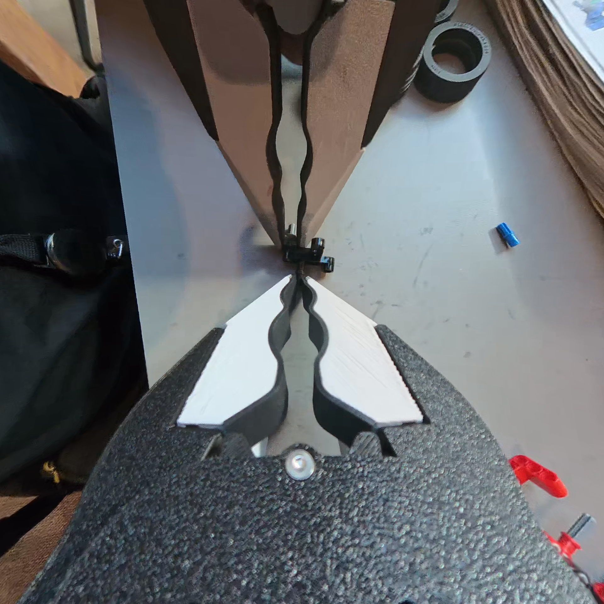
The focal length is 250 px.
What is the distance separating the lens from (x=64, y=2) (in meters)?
0.936

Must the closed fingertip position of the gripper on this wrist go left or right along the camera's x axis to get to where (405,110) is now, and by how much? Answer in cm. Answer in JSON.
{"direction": "right", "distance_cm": 6.8}

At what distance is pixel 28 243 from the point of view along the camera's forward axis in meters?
0.132

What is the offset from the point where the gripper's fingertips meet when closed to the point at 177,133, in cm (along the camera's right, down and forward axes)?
(-8.1, -9.6, 1.3)

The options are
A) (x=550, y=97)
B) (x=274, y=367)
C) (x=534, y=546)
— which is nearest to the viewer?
(x=534, y=546)

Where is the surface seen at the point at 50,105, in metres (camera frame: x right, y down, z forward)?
(-0.166, -0.129, 0.167)

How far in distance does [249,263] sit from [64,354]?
12.2cm

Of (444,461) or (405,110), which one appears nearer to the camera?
(444,461)

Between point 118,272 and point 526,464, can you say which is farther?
point 118,272

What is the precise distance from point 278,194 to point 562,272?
0.578 ft

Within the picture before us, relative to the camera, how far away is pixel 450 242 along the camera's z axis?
157 millimetres

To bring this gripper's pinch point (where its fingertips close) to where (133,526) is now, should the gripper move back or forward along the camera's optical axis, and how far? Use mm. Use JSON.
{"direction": "back", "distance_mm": 110}

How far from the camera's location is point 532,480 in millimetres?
134

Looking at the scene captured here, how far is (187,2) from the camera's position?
0.078 m

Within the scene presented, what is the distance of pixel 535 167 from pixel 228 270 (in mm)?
204

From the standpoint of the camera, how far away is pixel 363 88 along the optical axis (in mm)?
90

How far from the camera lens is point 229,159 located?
109 mm

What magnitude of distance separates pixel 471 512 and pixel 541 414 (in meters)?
0.150

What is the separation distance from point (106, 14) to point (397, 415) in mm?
298

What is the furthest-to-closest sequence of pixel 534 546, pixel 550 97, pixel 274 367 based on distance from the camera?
pixel 550 97
pixel 274 367
pixel 534 546

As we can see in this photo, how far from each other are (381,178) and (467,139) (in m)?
0.062

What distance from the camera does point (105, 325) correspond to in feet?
0.558

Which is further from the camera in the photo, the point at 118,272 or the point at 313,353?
the point at 118,272

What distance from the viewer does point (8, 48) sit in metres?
0.490

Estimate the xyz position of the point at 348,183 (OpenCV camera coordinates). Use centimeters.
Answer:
(3.0, -7.6, 16.2)

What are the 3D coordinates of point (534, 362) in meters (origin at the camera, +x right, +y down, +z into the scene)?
(0.137, 0.035, 0.149)

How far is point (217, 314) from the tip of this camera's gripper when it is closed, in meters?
0.056
